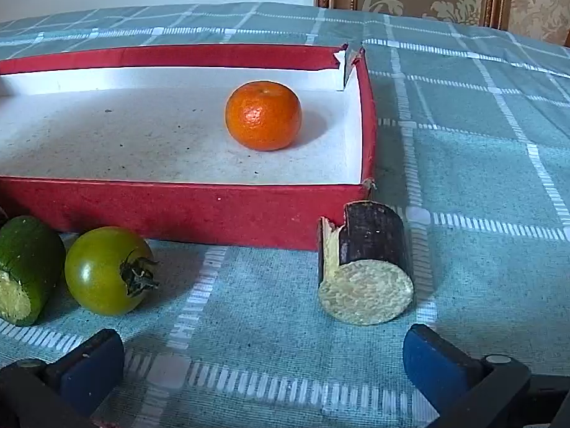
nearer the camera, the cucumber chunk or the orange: The cucumber chunk.
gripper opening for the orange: 1.8 inches.
